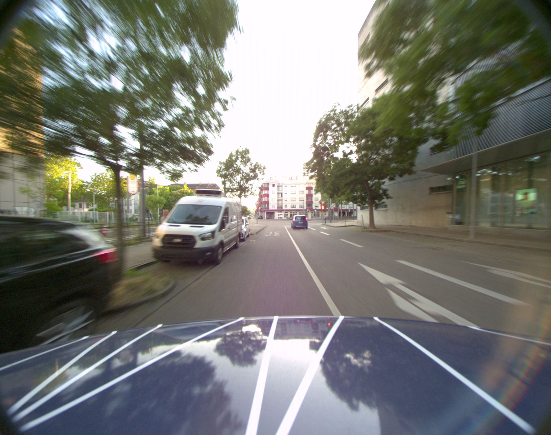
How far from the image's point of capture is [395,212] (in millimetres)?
19000

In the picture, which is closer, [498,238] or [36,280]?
[36,280]

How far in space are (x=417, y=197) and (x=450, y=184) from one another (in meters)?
2.57

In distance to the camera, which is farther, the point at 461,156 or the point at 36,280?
the point at 461,156

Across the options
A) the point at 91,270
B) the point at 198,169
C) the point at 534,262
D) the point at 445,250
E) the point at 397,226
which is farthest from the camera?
the point at 397,226

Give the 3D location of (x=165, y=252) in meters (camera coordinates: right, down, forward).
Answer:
(-3.11, 0.91, 5.43)

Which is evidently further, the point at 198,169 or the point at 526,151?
the point at 526,151

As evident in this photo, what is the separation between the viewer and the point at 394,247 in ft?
31.6

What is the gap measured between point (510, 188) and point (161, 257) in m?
18.0

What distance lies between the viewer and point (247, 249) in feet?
33.5

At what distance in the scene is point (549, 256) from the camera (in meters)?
6.45

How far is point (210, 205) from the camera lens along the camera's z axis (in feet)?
23.3

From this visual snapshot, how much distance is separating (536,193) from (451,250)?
6808 mm

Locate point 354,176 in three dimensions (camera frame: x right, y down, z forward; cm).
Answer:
(589, -328, 1457)

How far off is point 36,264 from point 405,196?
2157 centimetres

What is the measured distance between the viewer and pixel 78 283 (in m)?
2.21

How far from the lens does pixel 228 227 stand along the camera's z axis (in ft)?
25.0

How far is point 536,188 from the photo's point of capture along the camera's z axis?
1010cm

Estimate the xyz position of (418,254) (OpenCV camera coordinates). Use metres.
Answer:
(5.66, 1.40, 7.75)

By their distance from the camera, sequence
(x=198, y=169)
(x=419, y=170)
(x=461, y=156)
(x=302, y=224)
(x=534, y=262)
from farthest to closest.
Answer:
(x=302, y=224)
(x=419, y=170)
(x=461, y=156)
(x=534, y=262)
(x=198, y=169)

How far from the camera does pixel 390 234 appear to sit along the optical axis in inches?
585

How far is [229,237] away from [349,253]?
508 centimetres

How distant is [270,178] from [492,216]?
71937mm
